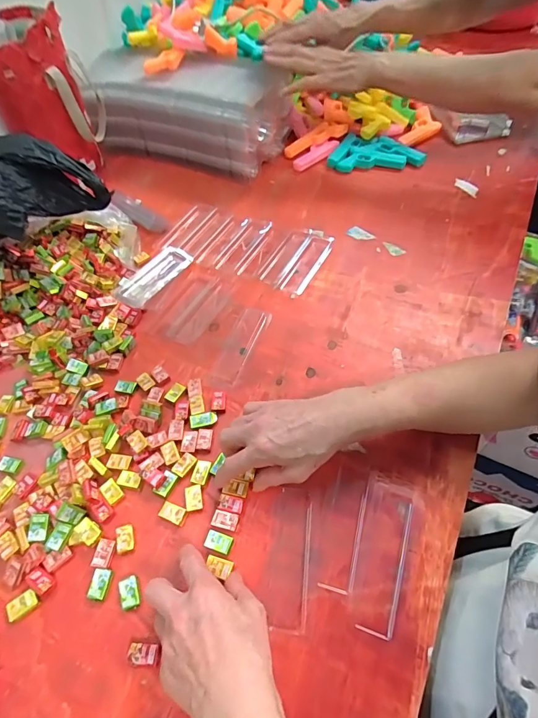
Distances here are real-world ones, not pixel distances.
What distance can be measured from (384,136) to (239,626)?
0.837 m

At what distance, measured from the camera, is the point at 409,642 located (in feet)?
1.022

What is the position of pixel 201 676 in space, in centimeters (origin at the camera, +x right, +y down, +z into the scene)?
(-4.5, 21.4, 24.7)

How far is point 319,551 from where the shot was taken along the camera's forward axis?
0.359m

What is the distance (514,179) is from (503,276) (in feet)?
0.822

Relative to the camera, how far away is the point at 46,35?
625 mm

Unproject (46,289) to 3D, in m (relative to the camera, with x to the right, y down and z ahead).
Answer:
(-0.314, -0.096, 0.546)

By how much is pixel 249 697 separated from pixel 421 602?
17.3cm

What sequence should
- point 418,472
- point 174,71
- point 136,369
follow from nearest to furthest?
point 418,472 < point 136,369 < point 174,71

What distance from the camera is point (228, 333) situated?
0.534m

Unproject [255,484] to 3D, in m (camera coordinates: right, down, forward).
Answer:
(-0.013, 0.128, 0.386)

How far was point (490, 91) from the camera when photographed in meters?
0.589

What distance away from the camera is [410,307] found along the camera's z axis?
53.8 cm

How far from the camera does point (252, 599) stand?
11.75 inches

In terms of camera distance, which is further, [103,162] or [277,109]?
[103,162]

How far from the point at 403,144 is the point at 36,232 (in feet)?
2.189

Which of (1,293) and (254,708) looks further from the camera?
(1,293)

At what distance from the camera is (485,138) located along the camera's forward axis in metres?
0.782

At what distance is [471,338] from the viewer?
500mm

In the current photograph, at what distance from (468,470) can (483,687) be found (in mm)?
182

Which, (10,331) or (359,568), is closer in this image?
(359,568)

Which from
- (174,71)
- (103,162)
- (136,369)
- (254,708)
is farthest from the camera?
(103,162)

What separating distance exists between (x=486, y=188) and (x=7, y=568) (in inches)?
34.06
